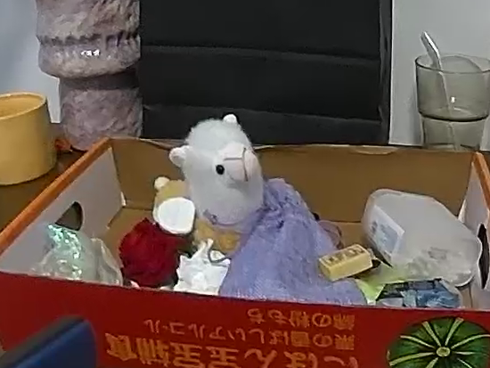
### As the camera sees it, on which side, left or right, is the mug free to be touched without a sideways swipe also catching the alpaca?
left

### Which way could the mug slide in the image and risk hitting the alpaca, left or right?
right

